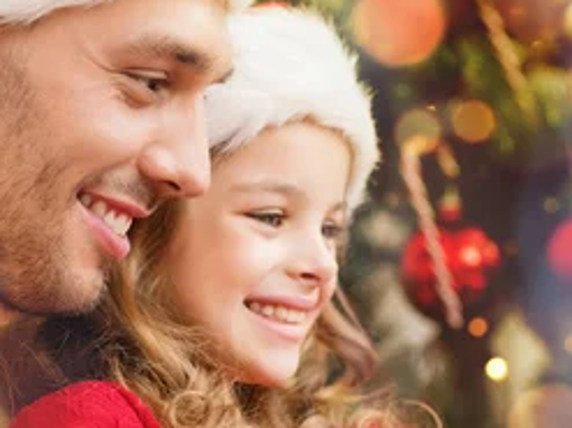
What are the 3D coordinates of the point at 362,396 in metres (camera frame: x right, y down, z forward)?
(0.06, 0.15, 1.07)

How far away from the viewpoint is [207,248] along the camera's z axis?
0.94m

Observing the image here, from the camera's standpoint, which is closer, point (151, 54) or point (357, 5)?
point (151, 54)

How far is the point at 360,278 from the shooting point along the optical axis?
3.66 feet

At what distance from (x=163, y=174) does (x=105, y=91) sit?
2.6 inches

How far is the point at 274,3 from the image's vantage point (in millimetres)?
1012

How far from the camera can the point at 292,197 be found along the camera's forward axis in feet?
3.10

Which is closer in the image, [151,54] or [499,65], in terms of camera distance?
[151,54]

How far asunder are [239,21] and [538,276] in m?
0.36

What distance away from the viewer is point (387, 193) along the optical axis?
3.66 feet

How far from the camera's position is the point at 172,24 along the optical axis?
0.86 m

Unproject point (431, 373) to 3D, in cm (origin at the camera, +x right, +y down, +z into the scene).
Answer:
(13, 14, 114)

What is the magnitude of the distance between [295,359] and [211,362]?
0.22ft

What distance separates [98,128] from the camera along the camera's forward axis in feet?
2.76

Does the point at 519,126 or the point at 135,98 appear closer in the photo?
the point at 135,98

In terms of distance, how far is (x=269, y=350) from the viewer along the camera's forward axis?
0.94 metres

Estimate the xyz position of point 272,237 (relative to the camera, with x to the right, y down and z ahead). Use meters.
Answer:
(-0.01, 0.02, 0.94)

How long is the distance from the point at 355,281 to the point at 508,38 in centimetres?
25

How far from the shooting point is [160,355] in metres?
0.92

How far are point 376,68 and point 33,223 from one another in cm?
35

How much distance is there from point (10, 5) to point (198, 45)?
0.41 ft
